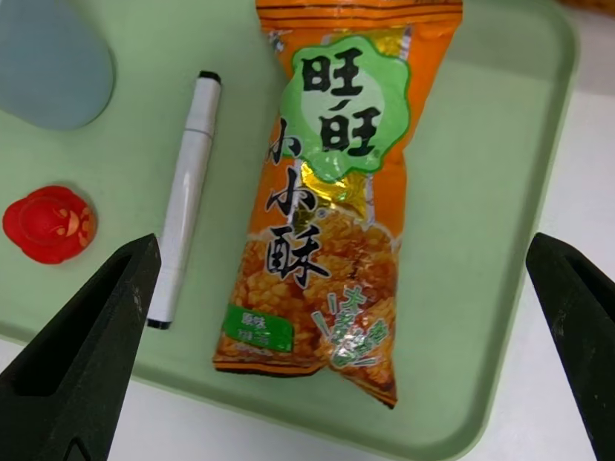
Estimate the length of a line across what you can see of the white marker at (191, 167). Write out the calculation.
Real size: about 15.2 cm
Opposite edges: (156, 328), (212, 72)
Apparent size = sqrt((212 - 156)^2 + (328 - 72)^2) = 262 px
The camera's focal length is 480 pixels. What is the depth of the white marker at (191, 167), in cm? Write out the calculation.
Distance from the camera = focal length * real size / apparent size = 480 * 15.2 / 262 = 27.8 cm
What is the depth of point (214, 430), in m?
0.284
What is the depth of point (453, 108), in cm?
27.6
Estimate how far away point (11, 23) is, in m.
0.204
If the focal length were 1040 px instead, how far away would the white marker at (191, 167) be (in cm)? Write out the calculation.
Distance from the camera = focal length * real size / apparent size = 1040 * 15.2 / 262 = 60.3 cm
